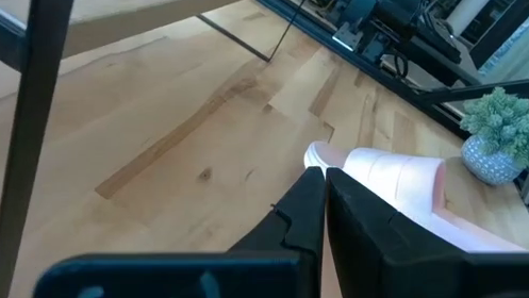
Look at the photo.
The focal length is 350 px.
Where's the pink slide at pixel (402, 178) relative to the claw, left or right?
Right
Let me know the depth of the pink slide at pixel (402, 178).
About 25.7 centimeters
